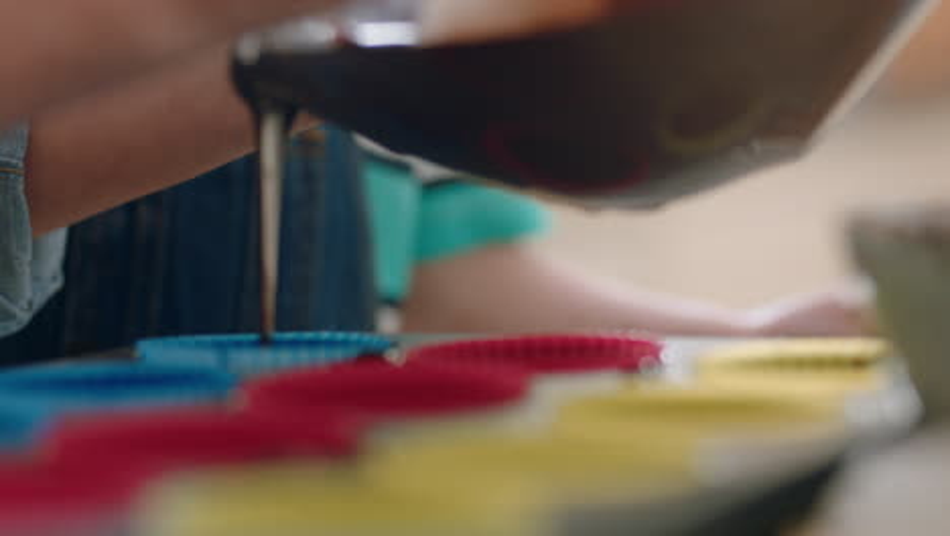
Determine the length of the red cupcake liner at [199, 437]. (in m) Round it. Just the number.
0.07
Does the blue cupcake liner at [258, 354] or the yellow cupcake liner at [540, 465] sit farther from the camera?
blue cupcake liner
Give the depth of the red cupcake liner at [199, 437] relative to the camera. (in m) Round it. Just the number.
0.35
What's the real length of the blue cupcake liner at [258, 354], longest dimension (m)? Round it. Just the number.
0.07
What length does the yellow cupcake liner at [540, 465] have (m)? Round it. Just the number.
0.07
